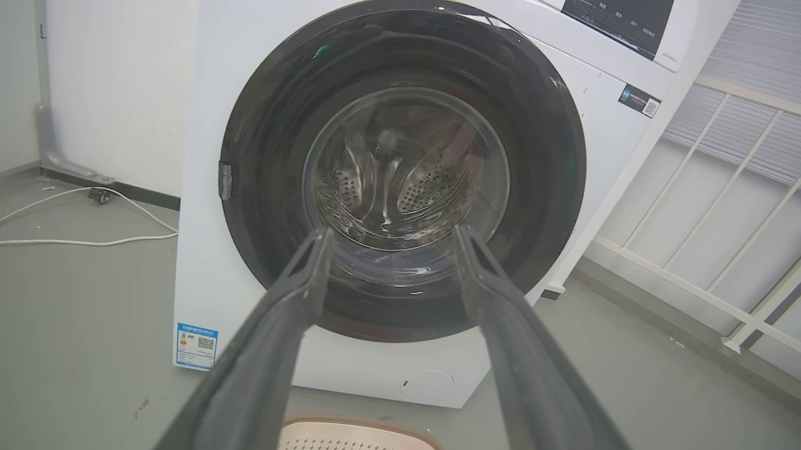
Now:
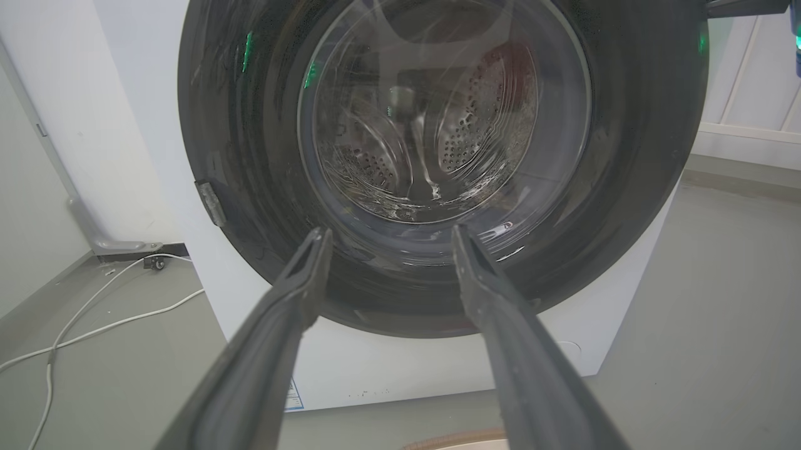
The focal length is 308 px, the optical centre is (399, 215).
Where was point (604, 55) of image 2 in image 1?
[520, 183]
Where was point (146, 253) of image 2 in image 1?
[95, 183]
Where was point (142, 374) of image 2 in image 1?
[59, 297]
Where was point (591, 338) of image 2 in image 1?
[464, 376]
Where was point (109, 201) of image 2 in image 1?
[79, 122]
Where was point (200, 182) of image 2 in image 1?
[224, 163]
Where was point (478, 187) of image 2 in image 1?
[421, 233]
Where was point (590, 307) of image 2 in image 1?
[469, 350]
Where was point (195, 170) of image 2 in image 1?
[225, 152]
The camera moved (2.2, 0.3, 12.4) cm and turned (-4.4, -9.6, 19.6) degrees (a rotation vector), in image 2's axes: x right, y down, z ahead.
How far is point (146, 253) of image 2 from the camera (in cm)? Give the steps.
Match in image 1: (95, 183)
Lens distortion: too large to triangulate
Depth ≈ 98.5 cm
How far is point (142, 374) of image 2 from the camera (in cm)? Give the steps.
Match in image 1: (59, 297)
Lens distortion: too large to triangulate
Depth ≈ 64.4 cm
